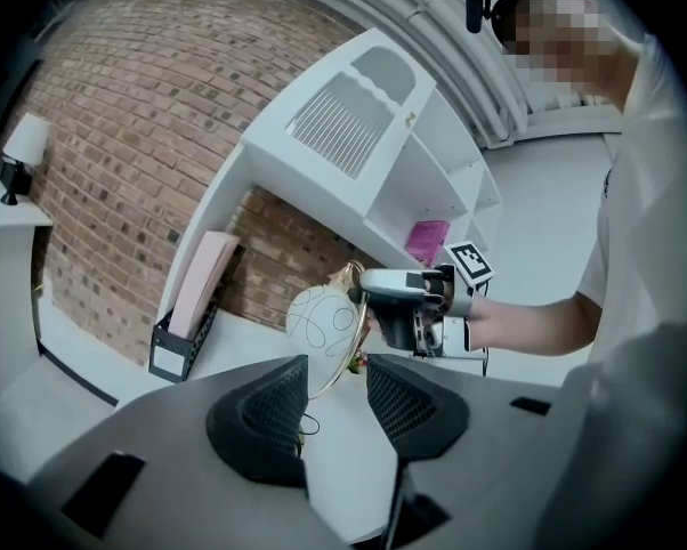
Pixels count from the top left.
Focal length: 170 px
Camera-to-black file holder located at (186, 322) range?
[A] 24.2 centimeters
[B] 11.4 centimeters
A

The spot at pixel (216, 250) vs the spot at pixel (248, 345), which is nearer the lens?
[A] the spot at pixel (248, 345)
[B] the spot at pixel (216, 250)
B

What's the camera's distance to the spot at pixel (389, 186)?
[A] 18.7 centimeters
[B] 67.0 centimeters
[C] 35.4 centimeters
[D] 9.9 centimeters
B

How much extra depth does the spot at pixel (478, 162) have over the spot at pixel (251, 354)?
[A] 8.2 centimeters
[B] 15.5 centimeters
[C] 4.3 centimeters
A

